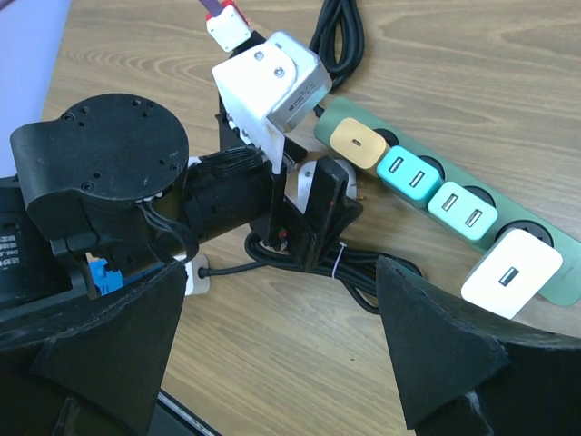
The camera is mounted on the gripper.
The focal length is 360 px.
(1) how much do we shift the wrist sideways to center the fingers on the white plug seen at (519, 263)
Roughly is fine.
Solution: Maybe 5 inches right.
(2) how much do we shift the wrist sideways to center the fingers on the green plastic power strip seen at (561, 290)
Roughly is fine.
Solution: Maybe 8 inches right.
